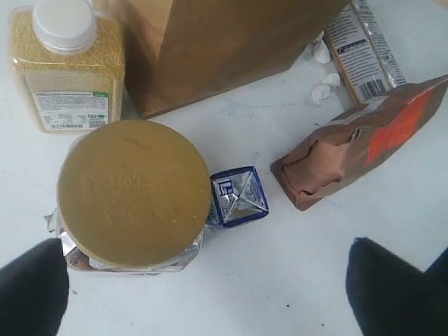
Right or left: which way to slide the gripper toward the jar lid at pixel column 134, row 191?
Left.
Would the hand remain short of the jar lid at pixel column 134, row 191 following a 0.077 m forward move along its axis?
Yes.
